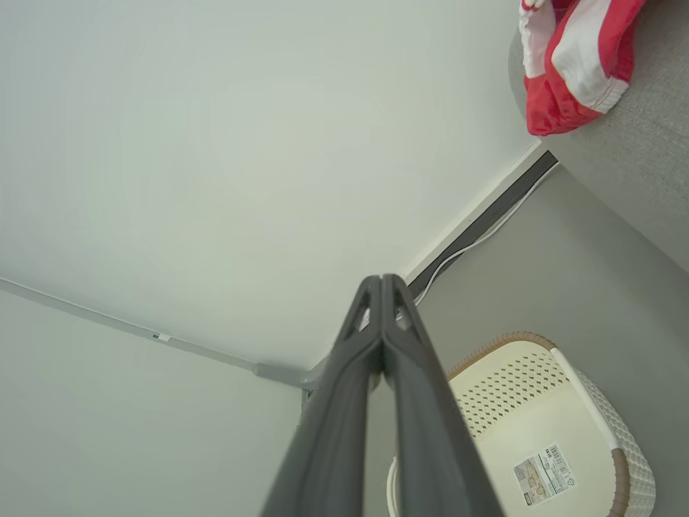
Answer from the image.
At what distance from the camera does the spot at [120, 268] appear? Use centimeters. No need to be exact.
About 74 centimeters from the camera.
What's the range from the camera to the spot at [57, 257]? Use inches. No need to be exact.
Maybe 28 inches.
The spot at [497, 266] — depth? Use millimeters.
Roughly 635 millimeters from the viewpoint.
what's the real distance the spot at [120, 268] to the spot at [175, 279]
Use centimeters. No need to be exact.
Best guess: 10 centimeters.
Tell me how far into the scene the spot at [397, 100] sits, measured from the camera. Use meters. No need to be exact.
Roughly 0.55 meters from the viewpoint.
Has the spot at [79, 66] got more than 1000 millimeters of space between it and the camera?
No
